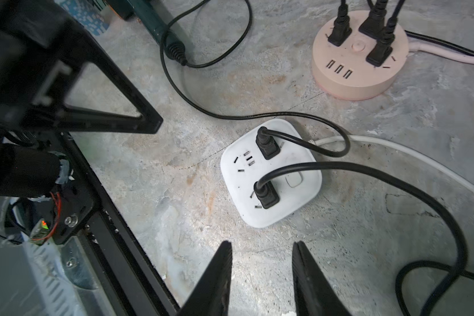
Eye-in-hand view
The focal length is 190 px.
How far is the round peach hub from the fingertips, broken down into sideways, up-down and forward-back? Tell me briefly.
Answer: The fingertips need to go 4.7 inches to the right, 2.8 inches up and 7.4 inches forward.
